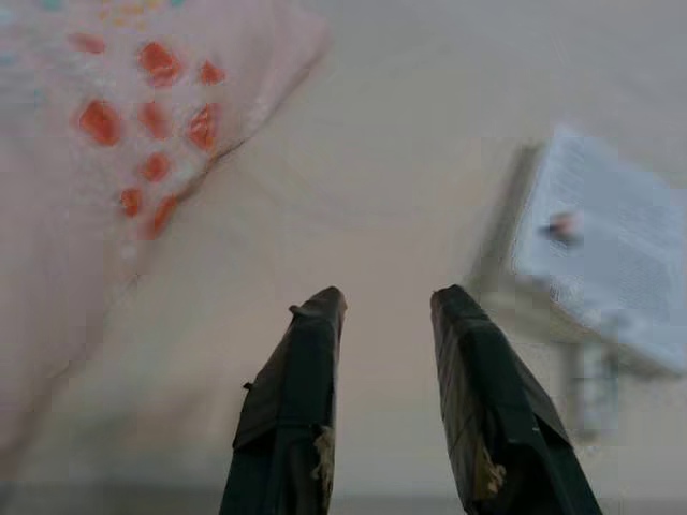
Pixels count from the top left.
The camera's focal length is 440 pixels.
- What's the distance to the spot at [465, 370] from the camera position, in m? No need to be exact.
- 0.07 m.
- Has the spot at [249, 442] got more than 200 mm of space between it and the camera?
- No.
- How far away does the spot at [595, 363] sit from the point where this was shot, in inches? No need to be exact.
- 11 in.
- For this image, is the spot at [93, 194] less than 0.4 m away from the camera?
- Yes.
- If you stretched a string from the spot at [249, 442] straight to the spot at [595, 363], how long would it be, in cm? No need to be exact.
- 28 cm.
